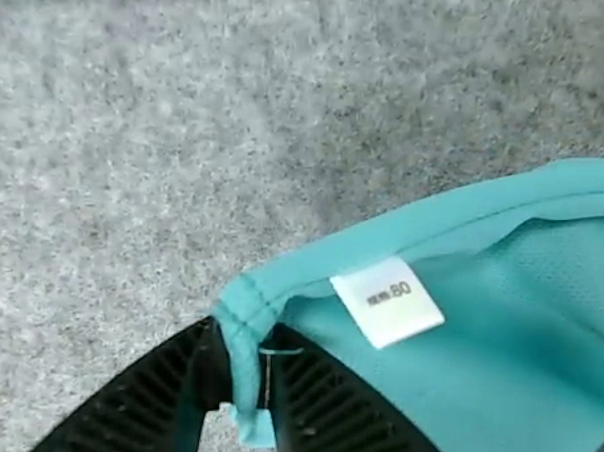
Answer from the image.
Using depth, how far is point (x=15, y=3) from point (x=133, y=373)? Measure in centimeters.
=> 9.8
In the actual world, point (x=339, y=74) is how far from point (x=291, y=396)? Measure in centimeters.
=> 8.6
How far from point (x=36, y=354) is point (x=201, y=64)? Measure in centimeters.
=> 9.6
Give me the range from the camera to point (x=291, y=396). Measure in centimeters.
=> 10.4
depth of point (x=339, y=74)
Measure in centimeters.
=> 15.5
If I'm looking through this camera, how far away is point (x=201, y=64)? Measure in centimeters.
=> 15.2
